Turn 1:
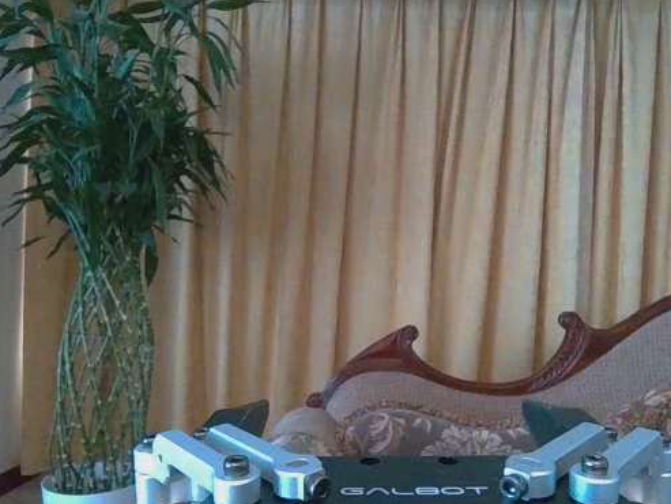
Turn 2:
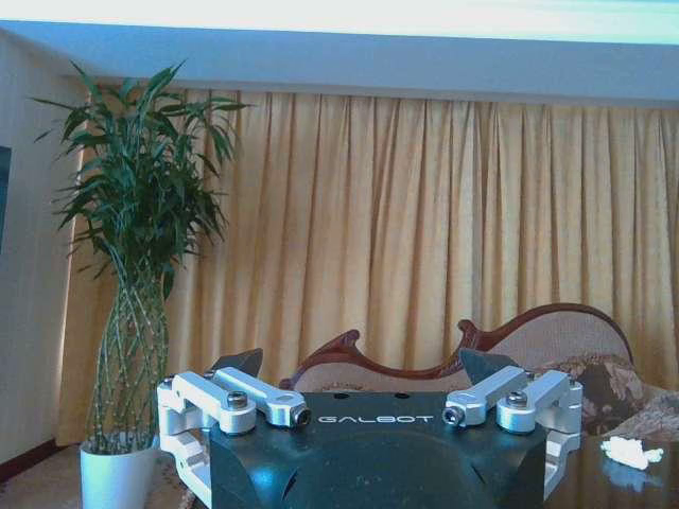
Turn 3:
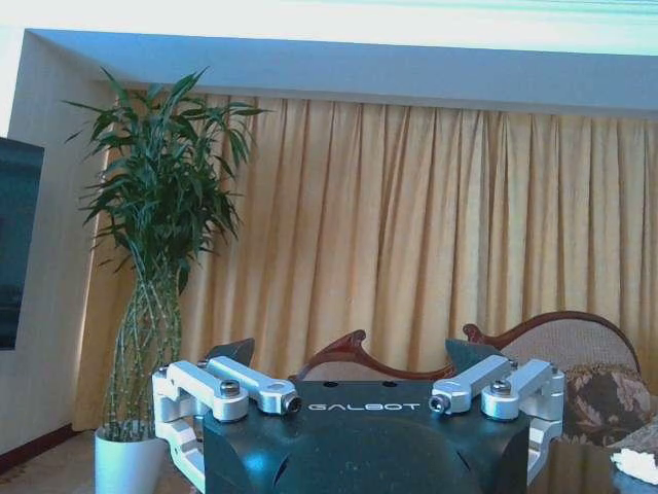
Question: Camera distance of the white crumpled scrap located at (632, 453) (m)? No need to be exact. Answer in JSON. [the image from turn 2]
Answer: {"answer_m": 0.7}

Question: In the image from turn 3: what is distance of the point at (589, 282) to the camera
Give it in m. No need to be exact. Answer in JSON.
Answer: {"answer_m": 2.6}

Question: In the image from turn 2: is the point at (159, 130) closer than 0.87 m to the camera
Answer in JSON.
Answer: {"answer": false}

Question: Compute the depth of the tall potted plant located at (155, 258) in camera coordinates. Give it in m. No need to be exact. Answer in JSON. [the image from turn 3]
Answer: {"answer_m": 2.0}

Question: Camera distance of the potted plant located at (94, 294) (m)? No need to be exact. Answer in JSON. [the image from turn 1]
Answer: {"answer_m": 1.8}

